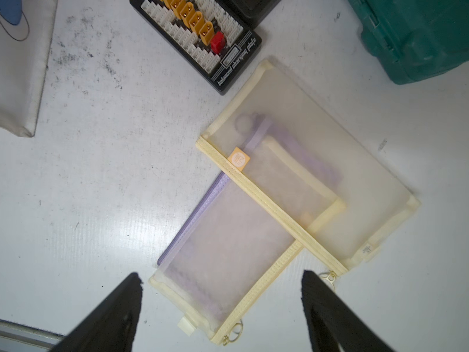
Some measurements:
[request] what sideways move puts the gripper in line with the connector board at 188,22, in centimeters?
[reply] left 3.4 centimeters
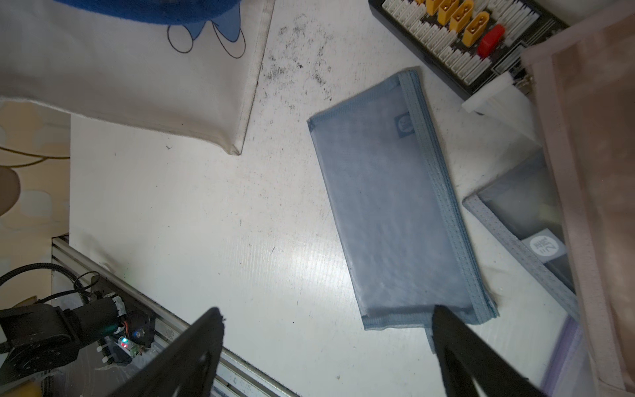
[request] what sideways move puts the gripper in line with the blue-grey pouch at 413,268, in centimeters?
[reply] right 8.8 centimeters
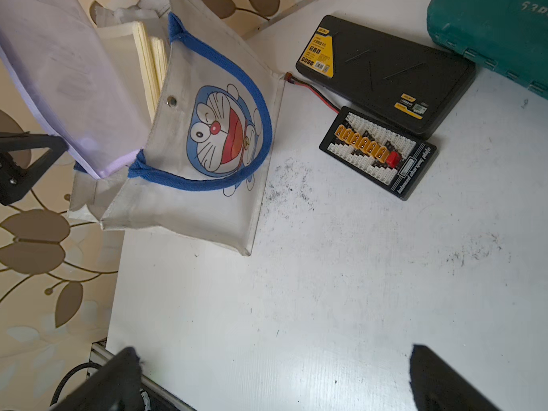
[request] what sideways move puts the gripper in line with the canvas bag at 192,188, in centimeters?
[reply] left 9.9 centimeters
